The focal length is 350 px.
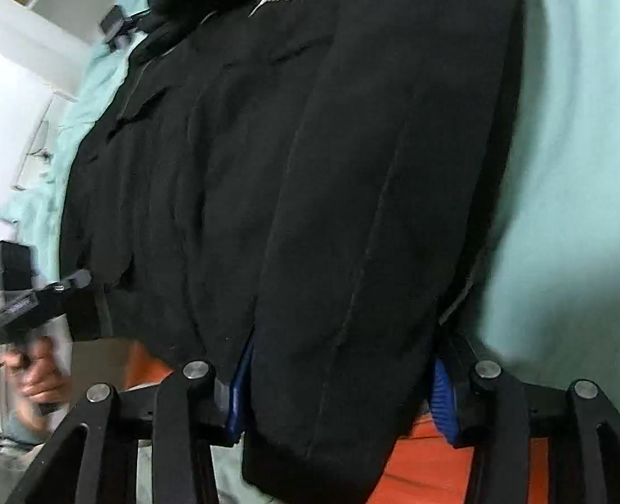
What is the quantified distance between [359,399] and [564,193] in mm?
95

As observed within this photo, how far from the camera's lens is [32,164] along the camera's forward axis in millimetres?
865

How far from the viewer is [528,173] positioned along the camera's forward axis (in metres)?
0.103

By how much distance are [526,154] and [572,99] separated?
0.030 m

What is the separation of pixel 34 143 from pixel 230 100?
46.30 inches

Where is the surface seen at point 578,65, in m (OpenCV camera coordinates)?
(0.101, -0.069, 0.091)

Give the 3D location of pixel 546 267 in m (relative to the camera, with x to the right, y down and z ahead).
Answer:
(0.076, 0.006, 0.096)

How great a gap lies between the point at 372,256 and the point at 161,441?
0.236 feet

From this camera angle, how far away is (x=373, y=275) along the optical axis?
0.098 meters

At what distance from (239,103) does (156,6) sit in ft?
0.654

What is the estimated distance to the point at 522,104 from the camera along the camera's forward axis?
4.09 inches

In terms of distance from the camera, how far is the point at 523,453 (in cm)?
4.9

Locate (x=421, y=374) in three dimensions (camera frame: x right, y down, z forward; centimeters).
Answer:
(3.4, 3.8, 10.1)

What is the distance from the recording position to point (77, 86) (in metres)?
0.979

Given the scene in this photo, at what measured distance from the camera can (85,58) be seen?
35.88 inches

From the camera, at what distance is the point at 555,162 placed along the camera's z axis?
0.318 ft

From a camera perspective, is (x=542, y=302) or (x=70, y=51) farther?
(x=70, y=51)

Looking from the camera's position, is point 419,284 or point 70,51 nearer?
point 419,284

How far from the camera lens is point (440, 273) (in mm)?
100

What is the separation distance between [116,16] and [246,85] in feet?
3.197

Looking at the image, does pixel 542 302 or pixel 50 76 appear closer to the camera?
pixel 542 302
